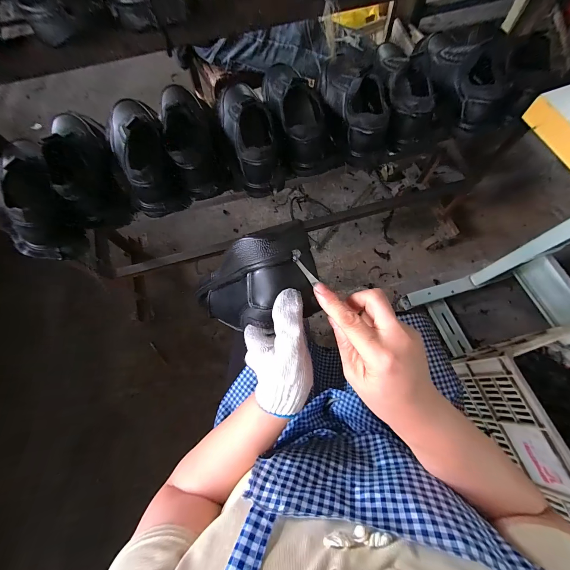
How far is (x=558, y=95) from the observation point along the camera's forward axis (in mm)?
386

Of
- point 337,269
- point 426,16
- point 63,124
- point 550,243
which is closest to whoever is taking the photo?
point 63,124

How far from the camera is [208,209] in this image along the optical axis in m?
1.210

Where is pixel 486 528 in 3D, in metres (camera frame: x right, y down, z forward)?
(0.171, 0.207, 0.224)

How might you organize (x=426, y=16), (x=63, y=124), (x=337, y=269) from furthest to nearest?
(x=426, y=16) > (x=337, y=269) > (x=63, y=124)

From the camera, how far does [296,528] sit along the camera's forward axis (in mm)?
215

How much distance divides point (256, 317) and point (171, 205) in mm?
346

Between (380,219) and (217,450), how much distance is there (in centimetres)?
114.1

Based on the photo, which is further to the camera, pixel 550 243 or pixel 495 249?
pixel 495 249

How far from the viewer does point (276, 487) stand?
250 millimetres

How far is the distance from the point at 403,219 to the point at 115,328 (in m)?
1.222

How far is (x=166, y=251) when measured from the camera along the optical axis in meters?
1.181

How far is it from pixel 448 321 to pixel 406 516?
946mm

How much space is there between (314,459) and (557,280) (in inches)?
38.80

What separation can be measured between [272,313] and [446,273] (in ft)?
3.536

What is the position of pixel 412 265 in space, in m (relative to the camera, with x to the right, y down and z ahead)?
(0.535, -0.080, 1.101)

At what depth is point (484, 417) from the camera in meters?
0.788

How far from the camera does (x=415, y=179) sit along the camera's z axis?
112.8 centimetres

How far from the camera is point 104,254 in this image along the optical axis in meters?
0.819

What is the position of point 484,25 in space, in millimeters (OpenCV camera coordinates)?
(459, -598, 607)

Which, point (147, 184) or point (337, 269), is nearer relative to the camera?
point (147, 184)

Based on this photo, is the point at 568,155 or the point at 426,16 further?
the point at 426,16

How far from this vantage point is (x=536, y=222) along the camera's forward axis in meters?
1.139
